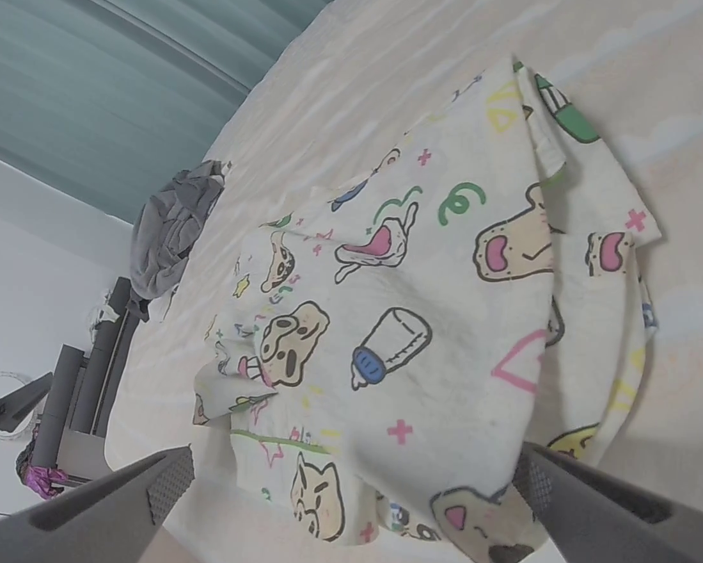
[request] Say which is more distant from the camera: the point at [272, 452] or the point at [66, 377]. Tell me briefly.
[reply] That would be the point at [66, 377].
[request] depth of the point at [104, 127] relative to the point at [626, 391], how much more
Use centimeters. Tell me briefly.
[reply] Estimated 151.6 centimetres.
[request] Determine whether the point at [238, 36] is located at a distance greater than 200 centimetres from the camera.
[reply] Nope.
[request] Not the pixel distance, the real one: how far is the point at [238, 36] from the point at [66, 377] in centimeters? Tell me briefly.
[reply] Somewhere around 237.7 centimetres.
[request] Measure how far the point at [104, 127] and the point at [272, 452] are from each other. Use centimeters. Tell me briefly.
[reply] My estimate is 228.1 centimetres.
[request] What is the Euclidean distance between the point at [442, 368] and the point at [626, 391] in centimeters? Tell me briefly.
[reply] Best guess: 5.9 centimetres.
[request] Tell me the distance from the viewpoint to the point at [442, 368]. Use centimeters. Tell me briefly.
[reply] I'd say 10.5 centimetres.
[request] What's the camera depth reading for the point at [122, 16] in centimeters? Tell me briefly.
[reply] Maybe 107.3 centimetres.
